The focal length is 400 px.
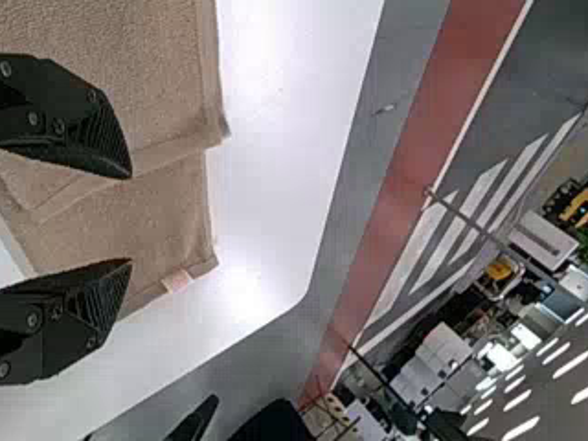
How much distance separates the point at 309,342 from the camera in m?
4.08

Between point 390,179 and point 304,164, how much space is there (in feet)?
7.83

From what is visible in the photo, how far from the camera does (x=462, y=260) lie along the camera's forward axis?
6743 millimetres

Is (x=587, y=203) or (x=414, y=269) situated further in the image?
(x=587, y=203)

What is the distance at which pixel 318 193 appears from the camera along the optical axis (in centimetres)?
54.9

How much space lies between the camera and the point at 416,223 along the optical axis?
3834 mm

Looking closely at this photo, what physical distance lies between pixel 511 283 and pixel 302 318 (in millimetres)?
6815

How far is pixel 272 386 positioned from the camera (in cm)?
427.0

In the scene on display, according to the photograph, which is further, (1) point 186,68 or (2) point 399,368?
(2) point 399,368

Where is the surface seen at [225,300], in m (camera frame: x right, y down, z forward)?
(-0.100, 0.115, 0.571)

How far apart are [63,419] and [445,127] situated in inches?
111.82

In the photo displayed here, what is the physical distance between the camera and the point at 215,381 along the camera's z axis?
3.05m

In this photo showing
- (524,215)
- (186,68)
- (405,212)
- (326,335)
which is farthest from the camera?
(524,215)

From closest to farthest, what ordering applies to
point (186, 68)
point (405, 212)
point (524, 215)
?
point (186, 68), point (405, 212), point (524, 215)

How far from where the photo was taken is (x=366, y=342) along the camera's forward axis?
19.675ft

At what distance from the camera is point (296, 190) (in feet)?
1.67

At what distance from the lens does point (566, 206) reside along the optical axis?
7971mm

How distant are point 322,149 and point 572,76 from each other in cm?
476.5

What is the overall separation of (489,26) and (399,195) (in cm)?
123.4

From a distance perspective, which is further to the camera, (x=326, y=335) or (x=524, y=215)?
(x=524, y=215)

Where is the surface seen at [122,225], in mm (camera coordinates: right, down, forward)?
(-151, 4, 341)

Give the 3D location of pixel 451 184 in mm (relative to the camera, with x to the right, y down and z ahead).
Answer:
(1443, -332, 3764)

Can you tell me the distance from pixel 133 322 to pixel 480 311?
380.34 inches
